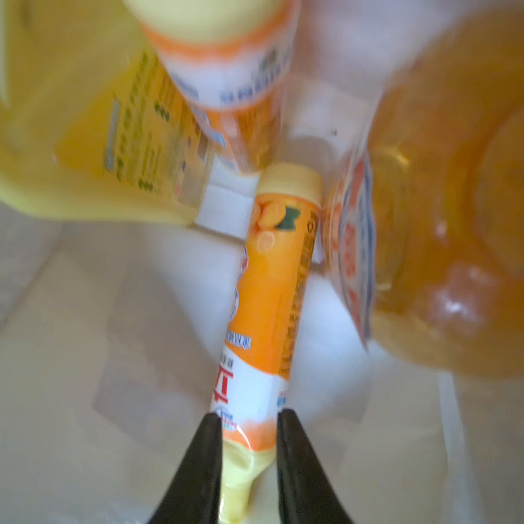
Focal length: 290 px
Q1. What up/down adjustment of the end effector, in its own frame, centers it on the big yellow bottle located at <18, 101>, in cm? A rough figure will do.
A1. It's 9 cm up.

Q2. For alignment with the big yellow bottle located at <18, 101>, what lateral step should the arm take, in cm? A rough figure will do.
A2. From here, 6 cm to the left.

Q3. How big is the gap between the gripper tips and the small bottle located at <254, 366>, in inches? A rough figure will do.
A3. 4 in away.

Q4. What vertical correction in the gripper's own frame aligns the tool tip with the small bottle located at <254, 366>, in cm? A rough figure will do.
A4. It's 6 cm down in the gripper's frame.

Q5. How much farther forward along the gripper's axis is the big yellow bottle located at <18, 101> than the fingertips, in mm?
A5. Approximately 19 mm.

